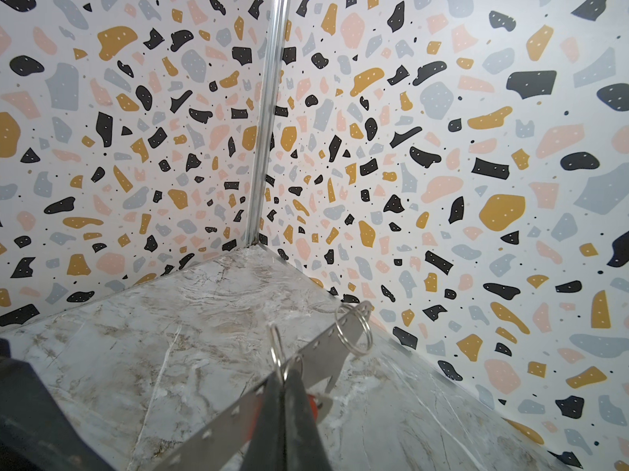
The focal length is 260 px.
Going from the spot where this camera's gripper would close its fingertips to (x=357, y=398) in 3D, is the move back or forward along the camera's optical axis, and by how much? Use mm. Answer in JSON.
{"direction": "forward", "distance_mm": 395}

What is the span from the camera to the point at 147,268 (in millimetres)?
646

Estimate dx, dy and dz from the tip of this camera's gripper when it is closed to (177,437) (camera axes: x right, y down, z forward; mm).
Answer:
(-183, 219, 262)

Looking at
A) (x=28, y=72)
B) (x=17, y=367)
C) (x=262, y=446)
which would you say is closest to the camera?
(x=262, y=446)

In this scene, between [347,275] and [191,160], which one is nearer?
[191,160]

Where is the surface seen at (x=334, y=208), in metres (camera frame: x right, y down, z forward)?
(0.048, -0.066, 0.695)

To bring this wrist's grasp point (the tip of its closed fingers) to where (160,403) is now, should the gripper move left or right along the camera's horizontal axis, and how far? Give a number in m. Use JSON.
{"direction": "left", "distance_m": 0.228}

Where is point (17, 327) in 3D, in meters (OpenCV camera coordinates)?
(-0.596, 0.173, 0.465)

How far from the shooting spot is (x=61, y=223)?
467 mm

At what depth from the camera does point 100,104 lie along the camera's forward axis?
0.452 m

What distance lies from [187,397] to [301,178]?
54.1 centimetres

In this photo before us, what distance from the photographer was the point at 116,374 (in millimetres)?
401

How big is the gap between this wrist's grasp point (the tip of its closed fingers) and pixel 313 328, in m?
0.531

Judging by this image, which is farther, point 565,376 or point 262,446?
point 565,376

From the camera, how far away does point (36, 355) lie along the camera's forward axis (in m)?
0.387

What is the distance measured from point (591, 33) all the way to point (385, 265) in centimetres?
45.7

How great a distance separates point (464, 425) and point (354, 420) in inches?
8.07

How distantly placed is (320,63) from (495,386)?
74.7 centimetres

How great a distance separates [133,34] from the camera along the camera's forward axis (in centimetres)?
45.4

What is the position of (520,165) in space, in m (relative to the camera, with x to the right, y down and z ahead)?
(0.333, -0.108, 0.474)

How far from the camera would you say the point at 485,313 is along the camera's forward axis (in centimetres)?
54.9

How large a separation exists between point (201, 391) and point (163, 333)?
143 millimetres

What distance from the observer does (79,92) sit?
422 mm

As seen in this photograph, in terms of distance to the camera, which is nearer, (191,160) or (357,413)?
(357,413)

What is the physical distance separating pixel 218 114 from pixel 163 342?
1.675 feet

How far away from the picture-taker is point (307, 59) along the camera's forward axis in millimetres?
647

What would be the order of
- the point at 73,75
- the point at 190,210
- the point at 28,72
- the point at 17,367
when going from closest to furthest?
the point at 17,367
the point at 28,72
the point at 73,75
the point at 190,210
